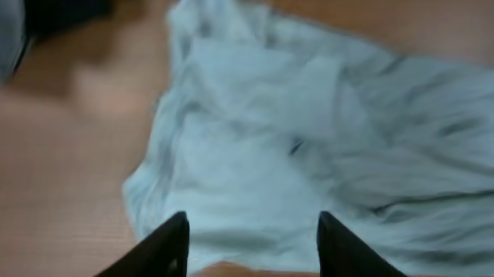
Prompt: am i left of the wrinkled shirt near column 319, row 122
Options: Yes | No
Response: Yes

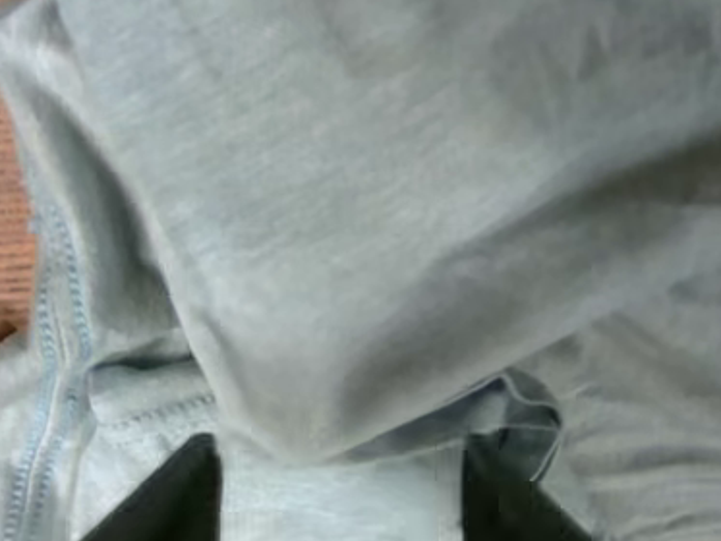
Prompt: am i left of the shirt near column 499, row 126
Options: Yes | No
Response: Yes

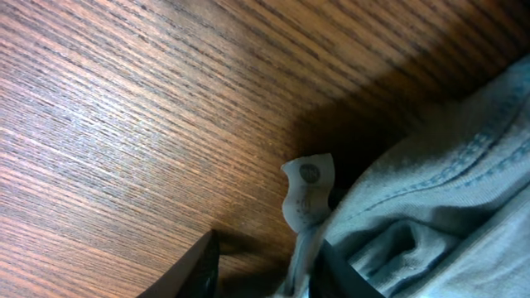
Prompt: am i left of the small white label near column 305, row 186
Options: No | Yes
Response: Yes

